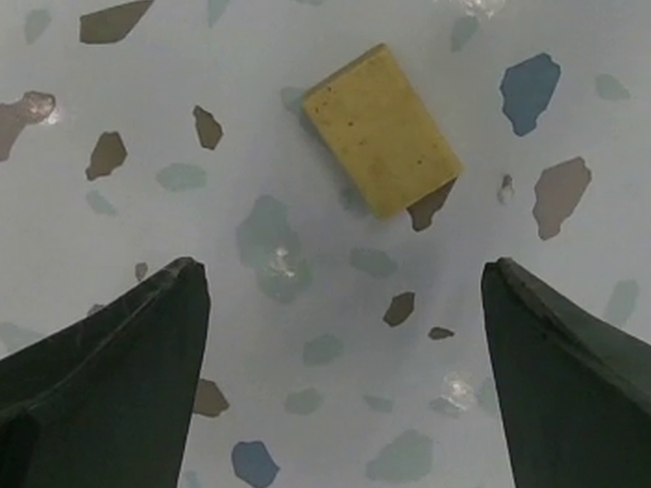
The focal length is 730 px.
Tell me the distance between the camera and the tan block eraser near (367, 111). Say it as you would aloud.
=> six inches
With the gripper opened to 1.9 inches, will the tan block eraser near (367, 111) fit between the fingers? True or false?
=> true
